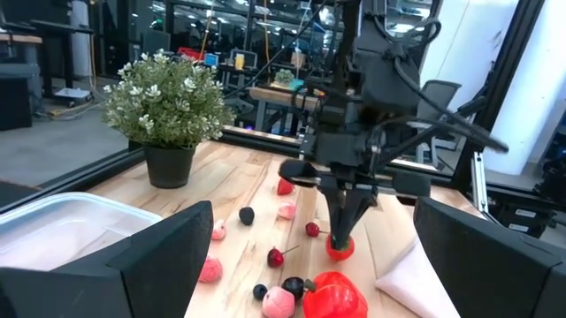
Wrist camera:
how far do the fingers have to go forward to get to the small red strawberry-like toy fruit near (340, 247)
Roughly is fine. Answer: 21 cm.
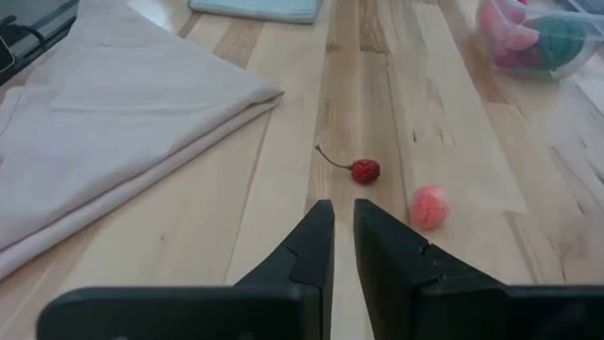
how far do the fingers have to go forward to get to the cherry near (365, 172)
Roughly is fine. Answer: 16 cm.
